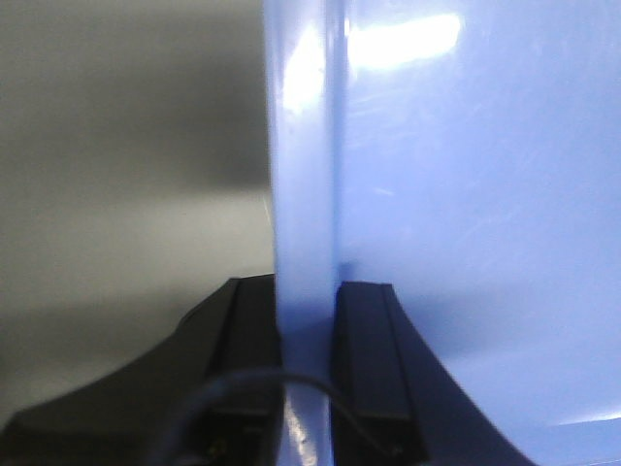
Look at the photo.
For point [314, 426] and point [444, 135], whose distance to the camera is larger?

Point [444, 135]

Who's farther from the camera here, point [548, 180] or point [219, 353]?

Point [548, 180]

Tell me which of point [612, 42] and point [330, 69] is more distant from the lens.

Point [612, 42]

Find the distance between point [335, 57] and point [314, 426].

86 millimetres

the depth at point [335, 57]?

118 millimetres

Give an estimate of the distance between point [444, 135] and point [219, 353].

87 millimetres

